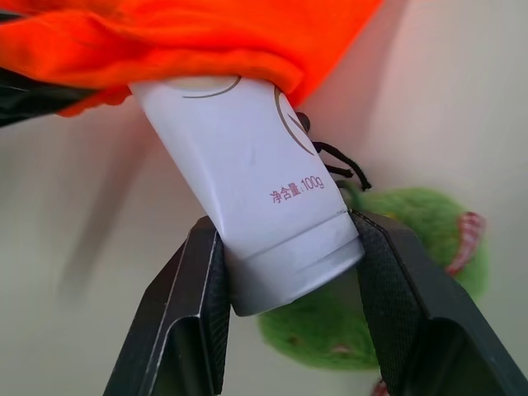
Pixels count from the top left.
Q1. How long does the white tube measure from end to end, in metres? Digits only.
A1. 0.063

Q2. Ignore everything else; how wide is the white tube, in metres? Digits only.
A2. 0.036

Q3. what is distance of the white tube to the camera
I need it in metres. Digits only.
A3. 0.087

